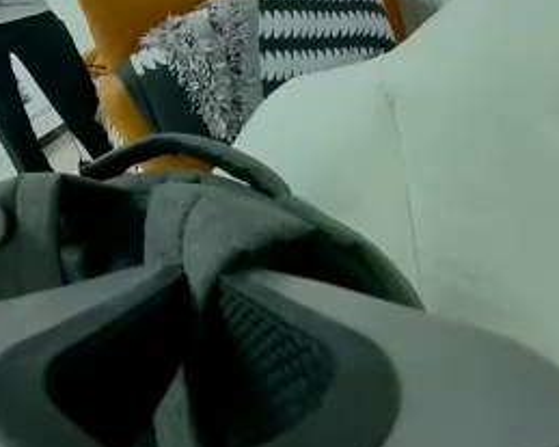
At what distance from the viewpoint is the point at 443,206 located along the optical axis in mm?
283

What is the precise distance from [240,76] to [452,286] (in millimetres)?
357

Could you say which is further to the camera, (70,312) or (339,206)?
(339,206)

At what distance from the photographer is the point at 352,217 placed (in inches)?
12.59

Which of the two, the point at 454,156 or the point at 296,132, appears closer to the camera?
the point at 454,156

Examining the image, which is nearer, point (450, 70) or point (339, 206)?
point (450, 70)

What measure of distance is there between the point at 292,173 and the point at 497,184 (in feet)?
0.613

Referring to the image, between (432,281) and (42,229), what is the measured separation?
30.4 centimetres

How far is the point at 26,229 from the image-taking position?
0.157m

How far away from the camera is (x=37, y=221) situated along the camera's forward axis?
0.515 ft

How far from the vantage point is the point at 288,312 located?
9.2cm

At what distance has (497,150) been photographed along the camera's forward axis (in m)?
0.236

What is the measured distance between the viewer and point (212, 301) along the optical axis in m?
0.110

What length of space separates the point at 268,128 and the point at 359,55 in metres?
0.298

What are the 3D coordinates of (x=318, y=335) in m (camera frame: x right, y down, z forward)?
(0.009, 0.026, 0.081)

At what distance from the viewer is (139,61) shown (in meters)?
0.383

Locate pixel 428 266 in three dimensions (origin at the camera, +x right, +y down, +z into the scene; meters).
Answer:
(0.131, 0.043, 0.300)

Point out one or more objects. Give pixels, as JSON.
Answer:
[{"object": "backpack", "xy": [242, 221]}]
